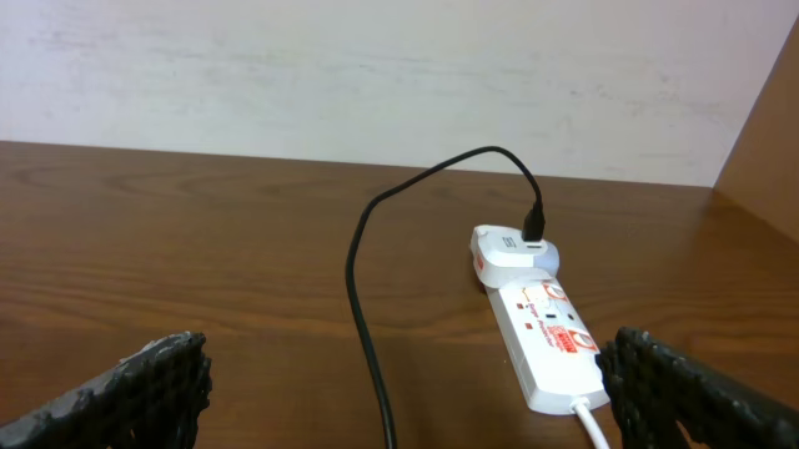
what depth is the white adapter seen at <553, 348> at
I'd say 30.1cm.
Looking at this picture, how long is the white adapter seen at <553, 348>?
It's 16.3cm long.
